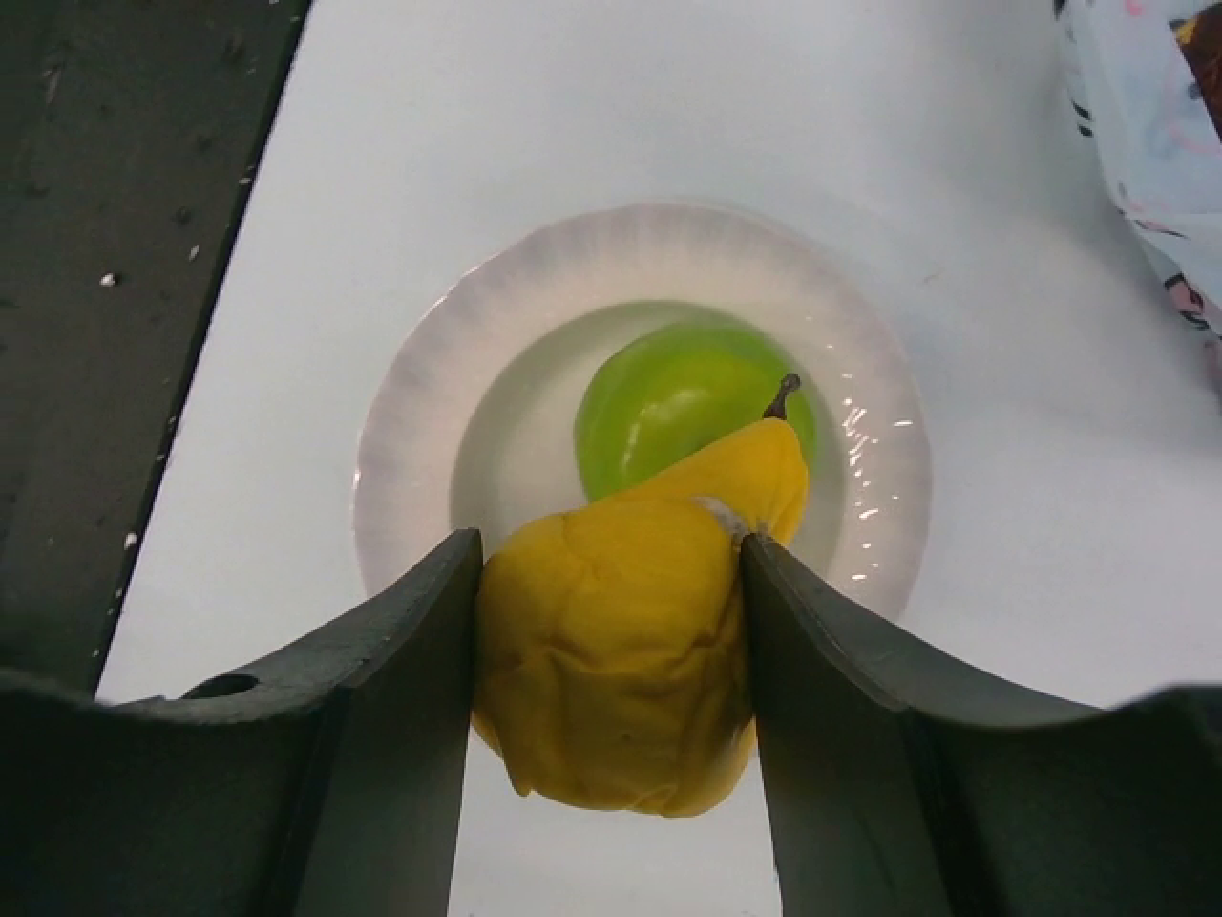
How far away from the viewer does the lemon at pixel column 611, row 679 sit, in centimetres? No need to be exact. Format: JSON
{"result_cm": 12}
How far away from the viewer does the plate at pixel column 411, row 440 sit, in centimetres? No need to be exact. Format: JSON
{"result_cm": 25}
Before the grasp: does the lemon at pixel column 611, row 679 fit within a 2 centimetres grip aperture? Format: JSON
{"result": false}
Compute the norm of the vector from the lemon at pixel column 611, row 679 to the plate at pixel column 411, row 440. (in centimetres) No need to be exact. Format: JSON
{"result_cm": 15}
